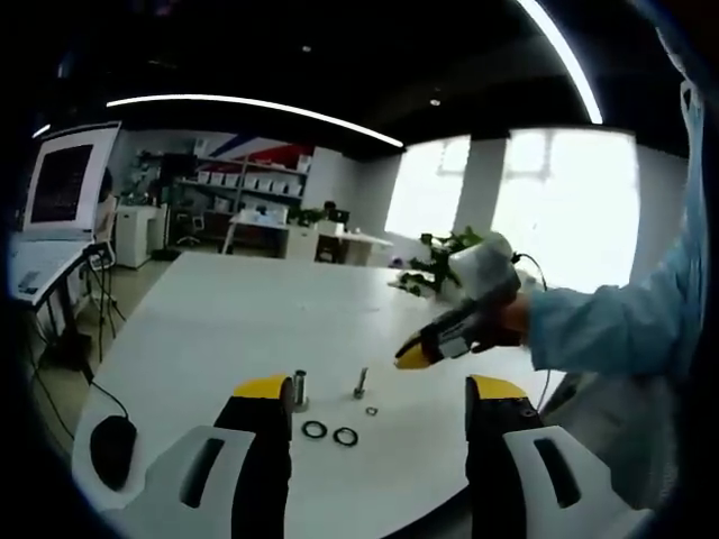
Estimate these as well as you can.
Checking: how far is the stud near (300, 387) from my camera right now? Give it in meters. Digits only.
0.29
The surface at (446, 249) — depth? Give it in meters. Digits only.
1.08
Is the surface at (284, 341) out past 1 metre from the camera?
No.
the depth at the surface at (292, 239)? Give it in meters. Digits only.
3.01
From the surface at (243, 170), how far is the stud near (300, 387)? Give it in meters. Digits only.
5.69
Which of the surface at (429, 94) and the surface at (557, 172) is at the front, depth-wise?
surface at (557, 172)
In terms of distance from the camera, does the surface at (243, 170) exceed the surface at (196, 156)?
Yes.
